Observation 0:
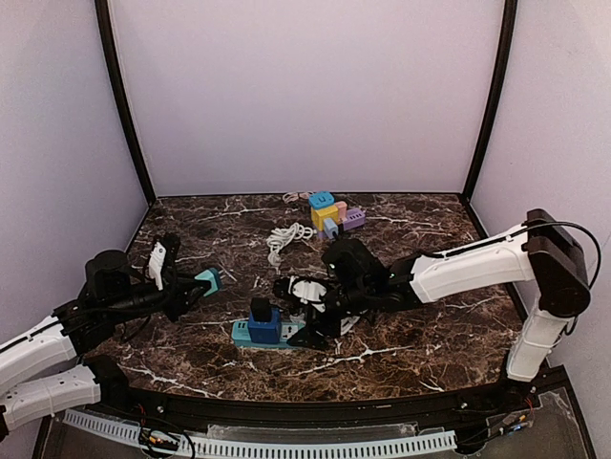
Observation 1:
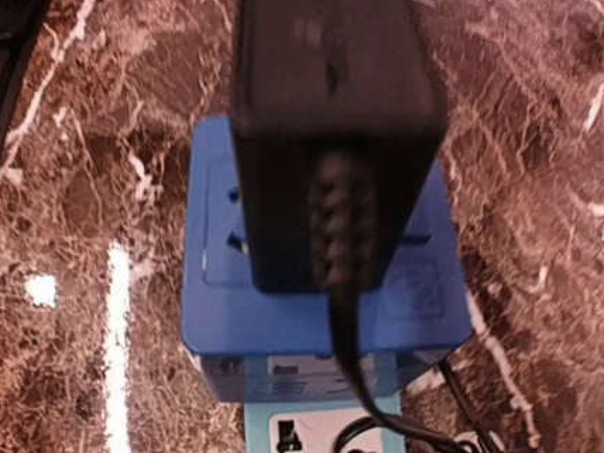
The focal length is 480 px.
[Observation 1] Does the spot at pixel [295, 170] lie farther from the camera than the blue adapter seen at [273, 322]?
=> nope
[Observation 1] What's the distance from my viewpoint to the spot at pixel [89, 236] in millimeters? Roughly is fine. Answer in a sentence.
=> Its depth is about 201 mm.
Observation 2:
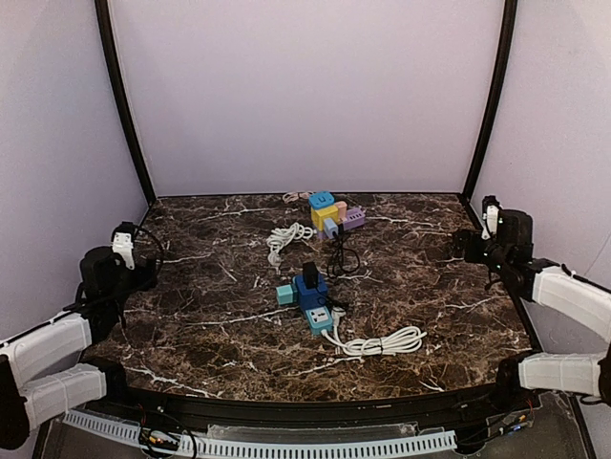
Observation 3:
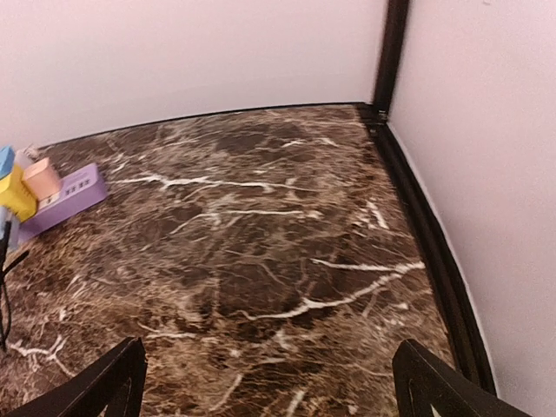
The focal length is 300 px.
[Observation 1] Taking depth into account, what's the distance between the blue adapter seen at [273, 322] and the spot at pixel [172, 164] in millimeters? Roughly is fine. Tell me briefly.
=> Straight line: 149 mm.
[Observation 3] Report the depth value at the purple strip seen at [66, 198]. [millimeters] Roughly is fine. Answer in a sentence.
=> That's 324 mm.
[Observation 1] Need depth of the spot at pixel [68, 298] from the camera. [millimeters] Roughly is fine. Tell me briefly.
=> About 187 mm.
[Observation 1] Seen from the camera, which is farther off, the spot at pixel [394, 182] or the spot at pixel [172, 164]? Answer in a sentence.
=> My answer is the spot at pixel [172, 164].
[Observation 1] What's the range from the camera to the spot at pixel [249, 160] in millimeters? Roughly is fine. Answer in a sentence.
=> I'd estimate 59 mm.
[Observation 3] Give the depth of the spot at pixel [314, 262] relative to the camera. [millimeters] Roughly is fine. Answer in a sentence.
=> I'd estimate 288 mm.
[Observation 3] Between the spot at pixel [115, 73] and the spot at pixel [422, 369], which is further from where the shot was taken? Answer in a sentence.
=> The spot at pixel [115, 73] is further away.
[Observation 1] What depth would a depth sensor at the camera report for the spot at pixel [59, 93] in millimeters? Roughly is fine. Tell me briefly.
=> Depth: 243 mm.
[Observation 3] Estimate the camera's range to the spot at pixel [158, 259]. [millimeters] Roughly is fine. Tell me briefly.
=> Roughly 300 mm from the viewpoint.
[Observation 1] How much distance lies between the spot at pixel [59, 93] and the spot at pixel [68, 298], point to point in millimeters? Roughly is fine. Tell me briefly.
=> 125 mm or so.
